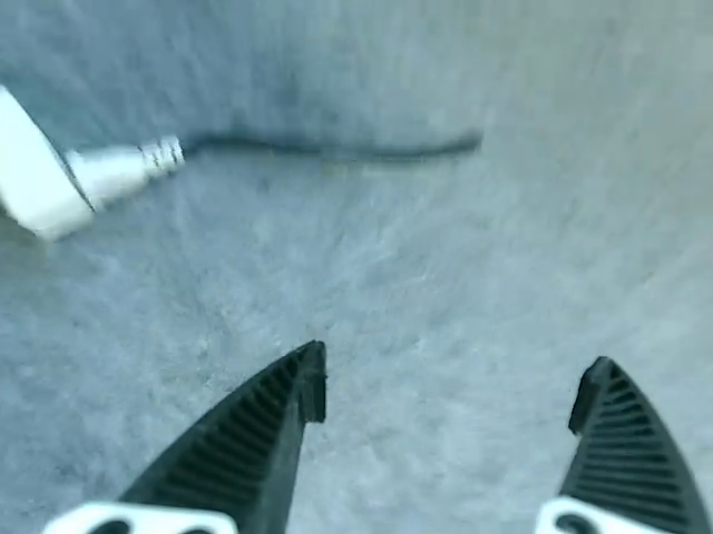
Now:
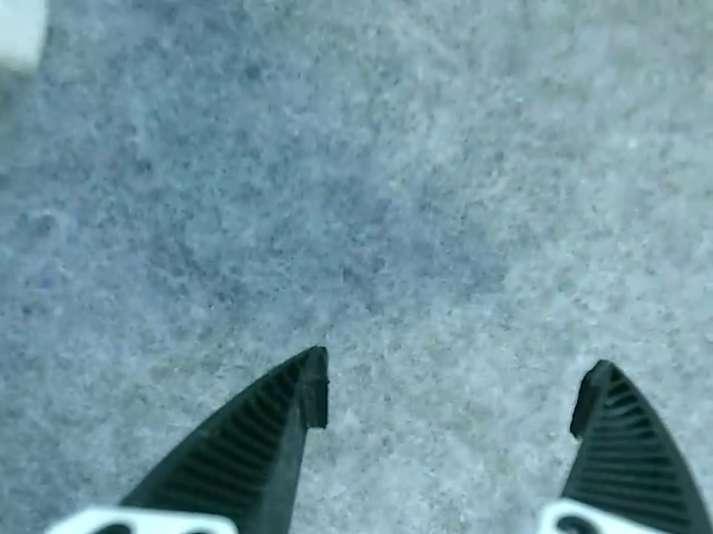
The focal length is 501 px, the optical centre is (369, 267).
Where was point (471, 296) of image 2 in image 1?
[391, 352]
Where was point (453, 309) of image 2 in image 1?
[378, 360]
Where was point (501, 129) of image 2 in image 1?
[427, 241]
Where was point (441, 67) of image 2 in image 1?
[392, 193]
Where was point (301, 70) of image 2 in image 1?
[296, 184]
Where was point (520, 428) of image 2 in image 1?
[413, 449]
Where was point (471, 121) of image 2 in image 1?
[407, 233]
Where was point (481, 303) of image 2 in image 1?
[398, 358]
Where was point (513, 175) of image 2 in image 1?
[430, 272]
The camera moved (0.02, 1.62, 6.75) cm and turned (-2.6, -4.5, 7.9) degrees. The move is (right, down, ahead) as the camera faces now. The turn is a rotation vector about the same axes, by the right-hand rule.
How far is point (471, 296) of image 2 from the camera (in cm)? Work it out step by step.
Match in image 1: (391, 352)
Lens distortion: small
Without the rotation = (391, 352) rotated by (2.6, 4.5, -7.9) degrees = (440, 323)
Parallax in x = 440 - 471 = -31 px
Pixels from centre = 440 - 369 = 71 px
Depth = (focal length × move right - pixels from centre × move ahead) / parallax = (501 × 0.02 - 71 × 6.75) / (-31) = (10.02 - 479.25) / (-31) = -469.23 / (-31) = 15.1 cm
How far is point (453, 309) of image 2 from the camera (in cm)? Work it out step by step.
Match in image 1: (378, 360)
Lens distortion: small
Without the rotation = (378, 360) rotated by (2.6, 4.5, -7.9) degrees = (428, 332)
Parallax in x = 428 - 453 = -25 px
Pixels from centre = 428 - 369 = 59 px
Depth = (focal length × move right - pixels from centre × move ahead) / parallax = (501 × 0.02 - 59 × 6.75) / (-25) = (10.02 - 398.25) / (-25) = -388.23 / (-25) = 15.5 cm
